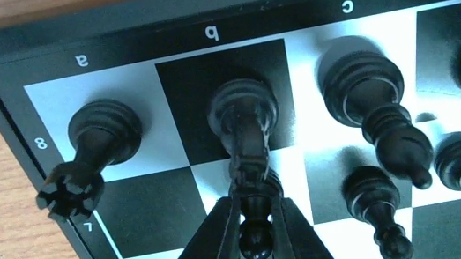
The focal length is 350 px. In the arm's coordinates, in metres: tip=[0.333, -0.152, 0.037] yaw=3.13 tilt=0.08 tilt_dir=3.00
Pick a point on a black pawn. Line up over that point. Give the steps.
Black pawn: at (372, 196)
Where the gripper would land: (256, 218)
Gap right in the picture: about 0.033 m
Gap up in the picture: about 0.004 m
Picture right, in the arm's axes = (cos(yaw), sin(yaw)) = (cos(3.13), sin(3.13)) = (-1.000, 0.012)
Picture up, in the arm's axes = (-sin(yaw), cos(yaw)) = (-0.012, -1.000)
Move = gap right * picture right + gap up * picture up = 0.033 * (-1.000, 0.012) + 0.004 * (-0.012, -1.000) = (-0.033, -0.004) m
Target = tip + move = (0.333, -0.152) + (-0.033, -0.004) = (0.300, -0.156) m
Distance to move = sqrt((-0.033)^2 + (-0.004)^2) = 0.033 m
Lined up already (within 0.02 m)? 0.033 >= 0.02, so no
